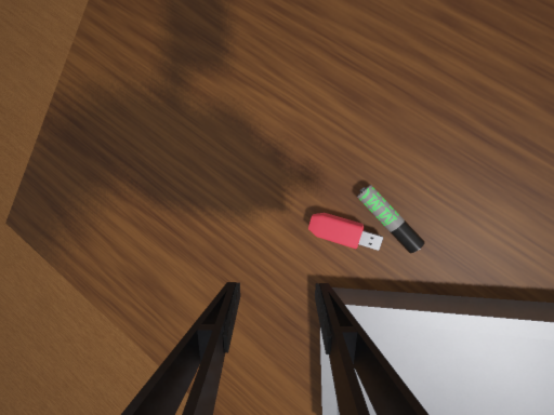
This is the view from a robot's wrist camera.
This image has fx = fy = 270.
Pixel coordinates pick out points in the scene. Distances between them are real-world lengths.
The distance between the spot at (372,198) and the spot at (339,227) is 1 in.
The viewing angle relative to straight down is 17 deg.
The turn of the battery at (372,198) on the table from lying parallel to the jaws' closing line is 46 deg.
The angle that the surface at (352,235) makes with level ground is 0 deg.
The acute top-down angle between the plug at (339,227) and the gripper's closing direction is 14 deg.
